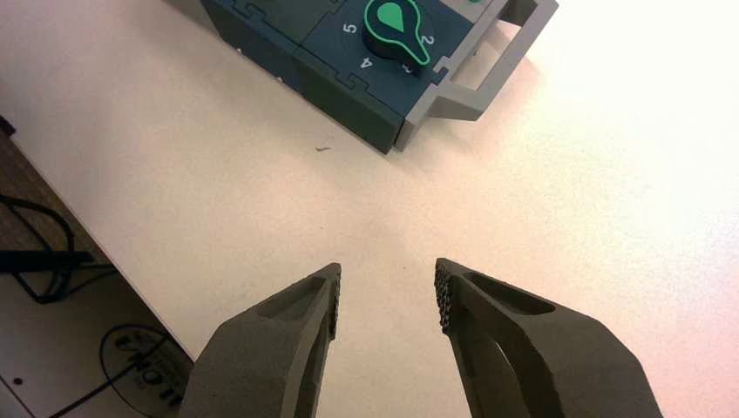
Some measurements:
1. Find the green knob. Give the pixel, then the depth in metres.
[397, 23], 0.27 m
